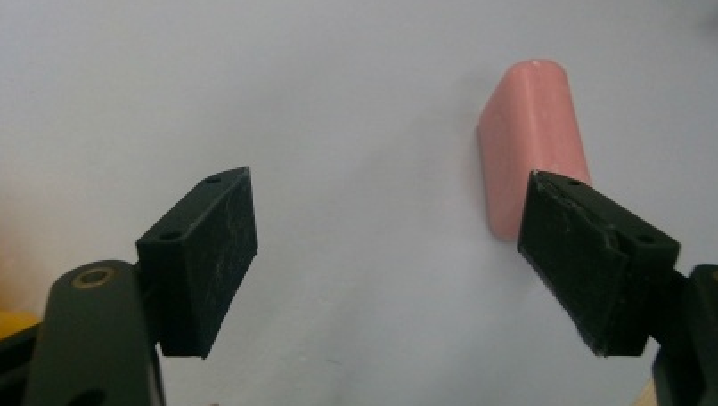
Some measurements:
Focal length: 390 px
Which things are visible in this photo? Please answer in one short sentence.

A pink block-like object, two black gripper fingers and part of a yellow object are visible on or above a pale surface.

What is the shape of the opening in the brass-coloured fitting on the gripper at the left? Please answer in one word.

Round

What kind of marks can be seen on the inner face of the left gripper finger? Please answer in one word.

Scratches

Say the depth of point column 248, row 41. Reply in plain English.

In camera coordinates, point column 248, row 41 has a depth of 25 cm.

